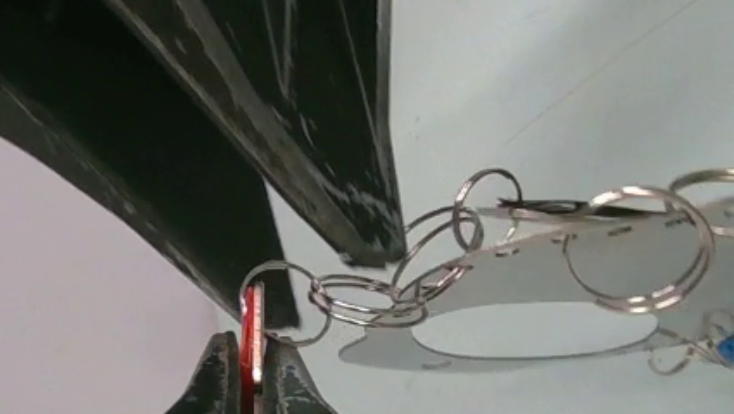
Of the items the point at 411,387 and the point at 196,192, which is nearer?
the point at 196,192

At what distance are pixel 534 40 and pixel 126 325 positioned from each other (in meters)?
0.481

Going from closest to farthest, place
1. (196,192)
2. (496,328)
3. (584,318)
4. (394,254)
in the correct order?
(394,254), (196,192), (584,318), (496,328)

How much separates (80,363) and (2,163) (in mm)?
222

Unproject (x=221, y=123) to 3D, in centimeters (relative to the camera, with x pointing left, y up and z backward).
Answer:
(2.7, 1.5, -13.5)

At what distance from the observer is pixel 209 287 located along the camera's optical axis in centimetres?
16.0

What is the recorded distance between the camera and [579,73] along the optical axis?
445 millimetres

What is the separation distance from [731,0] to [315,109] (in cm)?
30.9

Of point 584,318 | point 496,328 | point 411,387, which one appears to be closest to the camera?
point 584,318

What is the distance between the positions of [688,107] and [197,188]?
303mm

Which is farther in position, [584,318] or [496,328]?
[496,328]

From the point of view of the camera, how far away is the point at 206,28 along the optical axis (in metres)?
0.129

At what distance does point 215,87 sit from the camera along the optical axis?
13.1 cm

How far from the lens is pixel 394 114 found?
1.860 ft

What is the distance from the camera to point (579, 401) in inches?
17.14

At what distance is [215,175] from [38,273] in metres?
0.603

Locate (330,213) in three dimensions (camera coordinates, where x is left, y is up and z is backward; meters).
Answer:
(0.007, -0.001, -0.136)

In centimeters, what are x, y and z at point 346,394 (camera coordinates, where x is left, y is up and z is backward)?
(1.8, -15.4, -60.3)

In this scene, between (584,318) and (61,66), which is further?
(584,318)

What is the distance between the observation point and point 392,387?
1.839 feet

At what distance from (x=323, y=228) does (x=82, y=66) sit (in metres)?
0.071

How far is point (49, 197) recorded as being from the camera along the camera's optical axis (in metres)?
0.735

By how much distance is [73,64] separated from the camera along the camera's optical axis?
16.1 centimetres
